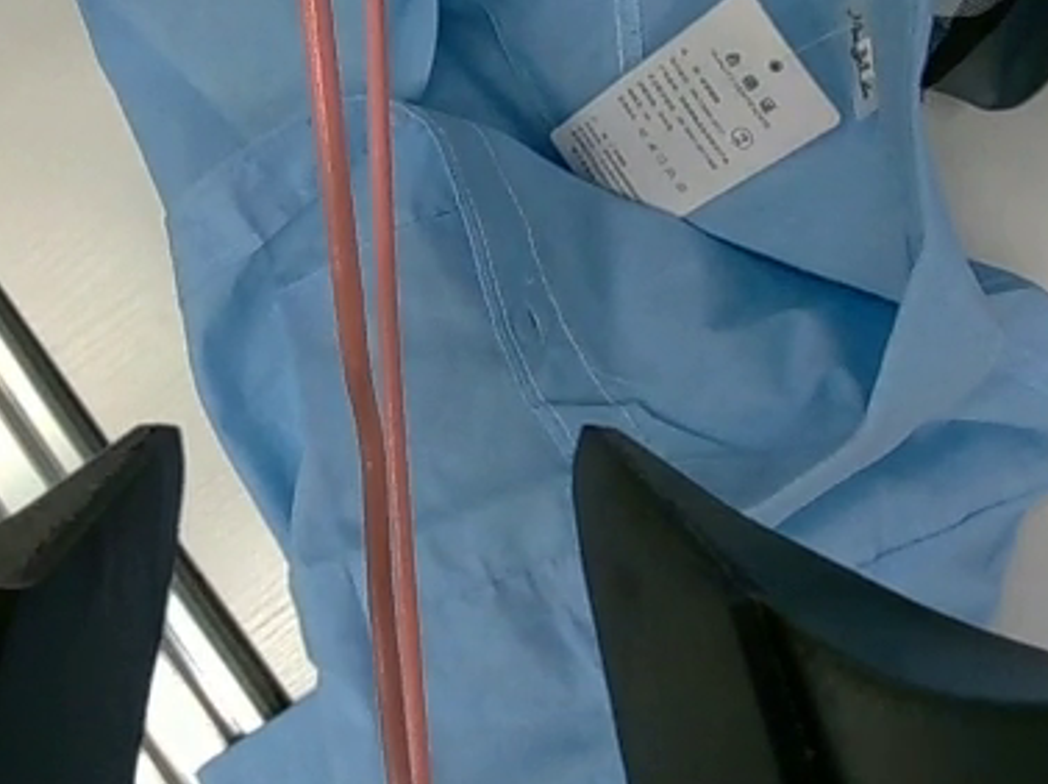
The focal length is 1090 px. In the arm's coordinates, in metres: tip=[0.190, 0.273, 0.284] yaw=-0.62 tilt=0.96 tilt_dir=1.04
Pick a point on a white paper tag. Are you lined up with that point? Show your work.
White paper tag: at (721, 104)
Spot straight below the gripper: (463, 408)
Offset right in the picture ≈ 0.081 m
Offset up in the picture ≈ 0.092 m
Picture right, in the arm's axes = (cos(yaw), sin(yaw)) = (cos(-0.62), sin(-0.62)) = (0.814, -0.581)
Picture up, in the arm's axes = (-sin(yaw), cos(yaw)) = (0.581, 0.814)
Move = offset right * picture right + offset up * picture up = 0.081 * (0.814, -0.581) + 0.092 * (0.581, 0.814) = (0.119, 0.028) m
New position = tip + move = (0.190, 0.273) + (0.119, 0.028) = (0.309, 0.301) m
Distance to move = sqrt(0.119^2 + 0.028^2) = 0.122 m
Lined up (within 0.02 m)? 0.122 >= 0.02, so no
